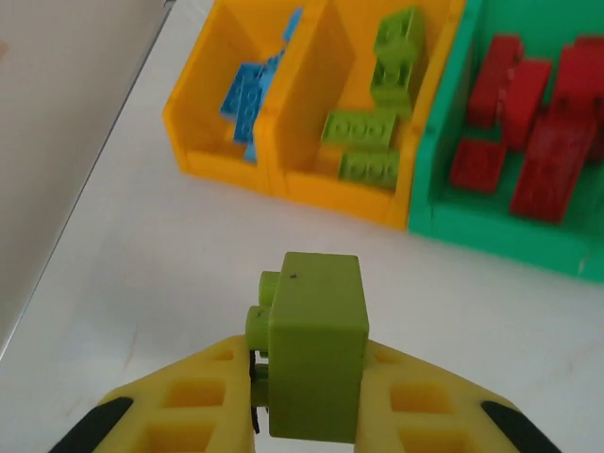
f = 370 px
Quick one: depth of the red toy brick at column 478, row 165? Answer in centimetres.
27
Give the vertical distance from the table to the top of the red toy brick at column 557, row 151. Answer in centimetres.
4
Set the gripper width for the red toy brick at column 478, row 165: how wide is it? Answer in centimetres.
3
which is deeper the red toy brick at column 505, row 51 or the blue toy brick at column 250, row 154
blue toy brick
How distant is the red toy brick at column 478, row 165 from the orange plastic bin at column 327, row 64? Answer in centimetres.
16
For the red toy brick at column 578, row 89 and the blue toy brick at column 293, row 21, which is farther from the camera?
blue toy brick
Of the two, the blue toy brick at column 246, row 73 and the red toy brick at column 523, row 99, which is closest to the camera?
red toy brick
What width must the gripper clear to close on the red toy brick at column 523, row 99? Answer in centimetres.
2
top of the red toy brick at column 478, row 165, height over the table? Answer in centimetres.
3
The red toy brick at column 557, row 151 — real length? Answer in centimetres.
7
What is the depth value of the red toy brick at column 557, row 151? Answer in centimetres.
24
